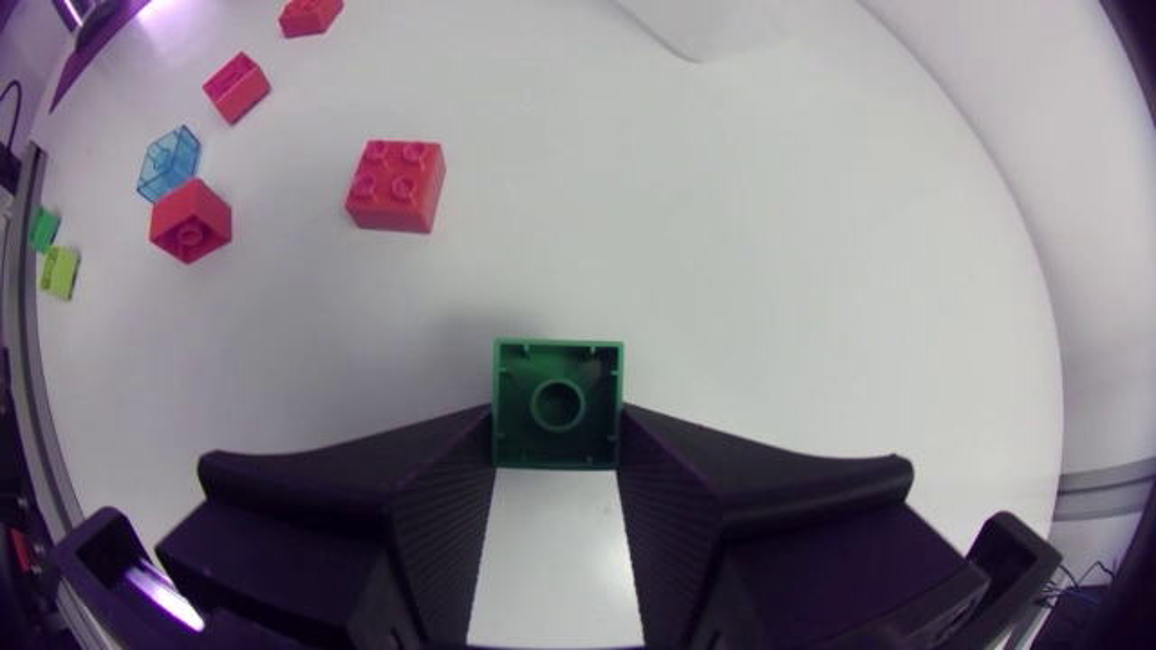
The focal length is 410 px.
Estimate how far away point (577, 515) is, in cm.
13.3
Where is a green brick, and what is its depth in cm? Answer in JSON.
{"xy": [555, 376], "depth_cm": 10.2}
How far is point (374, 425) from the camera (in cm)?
13.3
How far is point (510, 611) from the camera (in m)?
0.120
